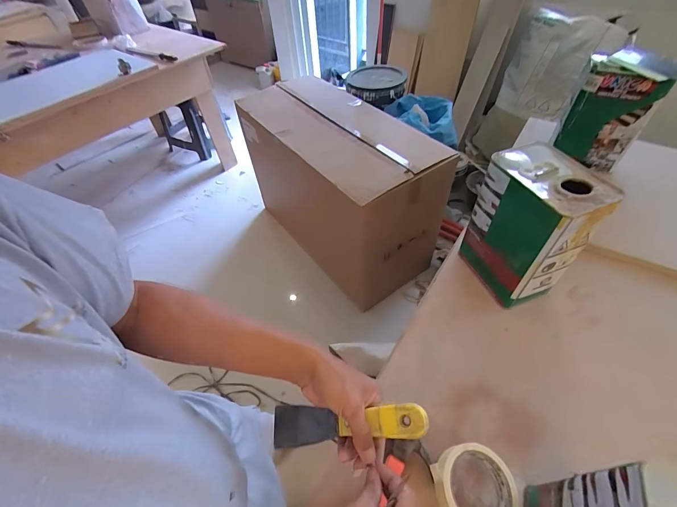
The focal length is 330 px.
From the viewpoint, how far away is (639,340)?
522 millimetres

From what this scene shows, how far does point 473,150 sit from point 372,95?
71.0 centimetres

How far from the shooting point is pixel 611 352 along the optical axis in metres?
0.515

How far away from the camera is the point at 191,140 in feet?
7.293

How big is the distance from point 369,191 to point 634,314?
68.2cm

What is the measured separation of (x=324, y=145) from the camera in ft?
4.081

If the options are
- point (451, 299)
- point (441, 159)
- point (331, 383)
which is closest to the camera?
point (331, 383)

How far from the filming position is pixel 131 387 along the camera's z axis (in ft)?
0.791

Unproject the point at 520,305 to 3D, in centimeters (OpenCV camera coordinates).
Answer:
(32.3, 9.3, 57.8)

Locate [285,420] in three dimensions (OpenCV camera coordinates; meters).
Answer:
(-0.068, 0.215, 0.418)

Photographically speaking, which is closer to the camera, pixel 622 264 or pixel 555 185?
pixel 555 185

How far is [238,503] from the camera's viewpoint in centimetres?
33.3

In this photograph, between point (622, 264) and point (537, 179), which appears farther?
point (622, 264)

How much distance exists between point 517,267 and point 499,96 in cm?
148.0

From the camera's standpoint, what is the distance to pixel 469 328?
0.552 metres

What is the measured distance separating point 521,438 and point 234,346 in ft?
1.358

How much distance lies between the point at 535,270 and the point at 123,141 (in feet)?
9.148

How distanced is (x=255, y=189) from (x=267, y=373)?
1.782 metres

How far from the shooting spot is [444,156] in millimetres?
1118

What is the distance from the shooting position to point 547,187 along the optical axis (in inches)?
18.14

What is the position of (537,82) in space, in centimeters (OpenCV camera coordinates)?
(92.8, -79.6, 151.3)

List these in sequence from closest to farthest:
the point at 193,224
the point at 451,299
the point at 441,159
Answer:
the point at 451,299 < the point at 441,159 < the point at 193,224

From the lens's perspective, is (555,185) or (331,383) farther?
(555,185)
